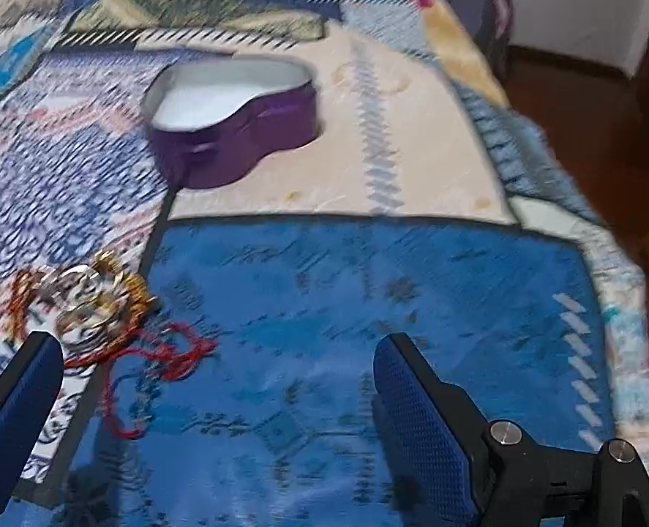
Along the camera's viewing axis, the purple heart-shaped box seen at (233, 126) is 21 cm out.
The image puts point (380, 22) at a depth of 59 cm.
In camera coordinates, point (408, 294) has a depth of 17 cm.
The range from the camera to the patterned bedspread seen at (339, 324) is 16 cm.
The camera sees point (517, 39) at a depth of 158 cm.
